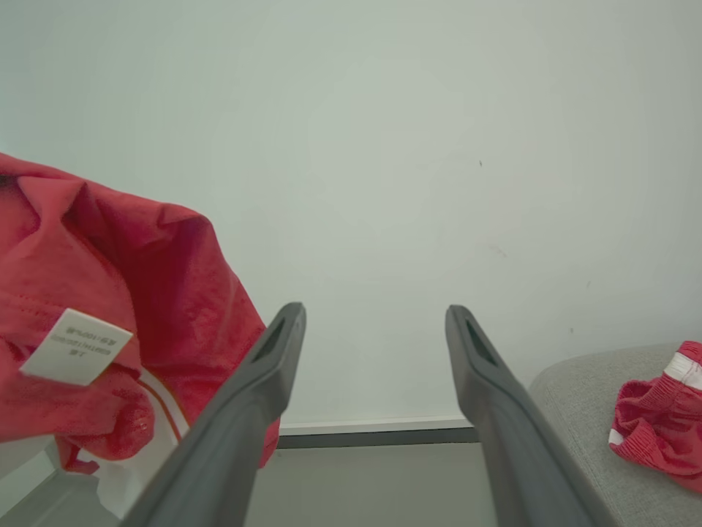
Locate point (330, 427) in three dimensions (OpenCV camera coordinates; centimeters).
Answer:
(-4.9, 38.4, 81.7)

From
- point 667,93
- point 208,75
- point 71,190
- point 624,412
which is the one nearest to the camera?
point 71,190

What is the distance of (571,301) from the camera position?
643 millimetres

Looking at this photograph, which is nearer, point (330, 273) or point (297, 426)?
point (330, 273)

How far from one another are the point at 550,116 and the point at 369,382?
617 millimetres

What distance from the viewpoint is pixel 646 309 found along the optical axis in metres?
0.61

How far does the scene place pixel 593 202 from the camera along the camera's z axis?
23.34 inches

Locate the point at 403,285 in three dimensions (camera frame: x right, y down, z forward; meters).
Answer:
(0.104, 0.044, 0.706)

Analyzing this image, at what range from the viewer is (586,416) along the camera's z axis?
0.34 metres

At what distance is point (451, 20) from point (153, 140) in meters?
0.58

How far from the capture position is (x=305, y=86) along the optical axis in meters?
0.65

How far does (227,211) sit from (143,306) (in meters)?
0.57

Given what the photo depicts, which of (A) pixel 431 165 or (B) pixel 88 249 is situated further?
(A) pixel 431 165

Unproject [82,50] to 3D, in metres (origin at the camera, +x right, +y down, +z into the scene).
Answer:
(-0.504, -0.400, 0.717)

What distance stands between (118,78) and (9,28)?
257 mm

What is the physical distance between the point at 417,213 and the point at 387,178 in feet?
0.28

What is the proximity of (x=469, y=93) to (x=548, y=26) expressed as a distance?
0.15m

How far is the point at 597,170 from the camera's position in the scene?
580mm

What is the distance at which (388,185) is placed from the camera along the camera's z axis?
664 mm

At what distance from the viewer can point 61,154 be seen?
0.79 metres

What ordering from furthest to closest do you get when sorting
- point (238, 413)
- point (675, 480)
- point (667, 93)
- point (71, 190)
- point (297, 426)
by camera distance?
point (297, 426) → point (667, 93) → point (675, 480) → point (71, 190) → point (238, 413)

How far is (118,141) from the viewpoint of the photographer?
29.72 inches
